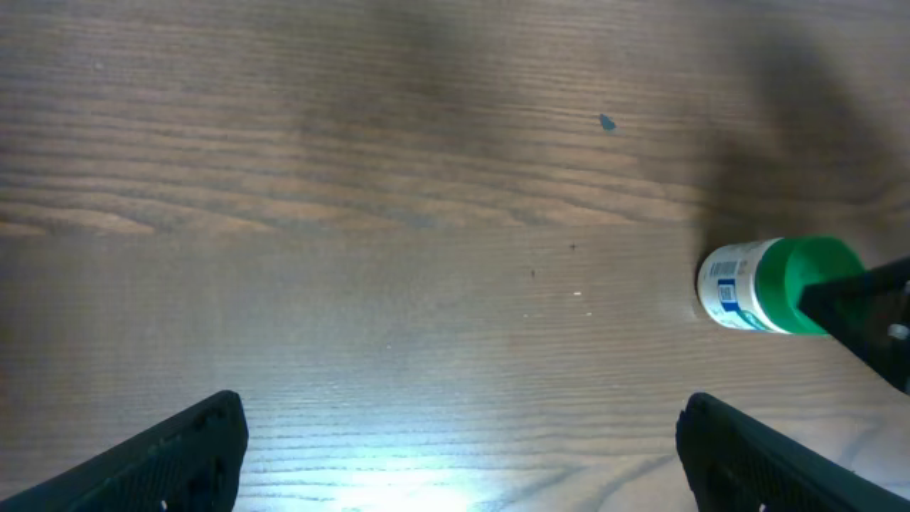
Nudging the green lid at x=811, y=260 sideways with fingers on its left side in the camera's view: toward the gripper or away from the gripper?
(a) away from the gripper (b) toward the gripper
a

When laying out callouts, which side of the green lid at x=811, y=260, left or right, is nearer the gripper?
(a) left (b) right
a

